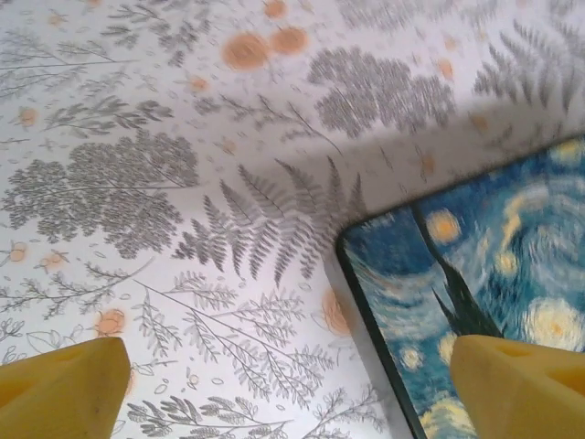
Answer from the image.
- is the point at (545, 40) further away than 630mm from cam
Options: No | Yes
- No
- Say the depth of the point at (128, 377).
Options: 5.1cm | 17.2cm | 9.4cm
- 9.4cm
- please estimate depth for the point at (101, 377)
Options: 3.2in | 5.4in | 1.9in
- 3.2in
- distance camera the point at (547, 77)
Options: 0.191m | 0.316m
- 0.316m
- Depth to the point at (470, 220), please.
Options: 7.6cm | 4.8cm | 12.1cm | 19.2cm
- 19.2cm
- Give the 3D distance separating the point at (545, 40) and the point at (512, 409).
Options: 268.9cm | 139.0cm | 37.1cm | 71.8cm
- 37.1cm
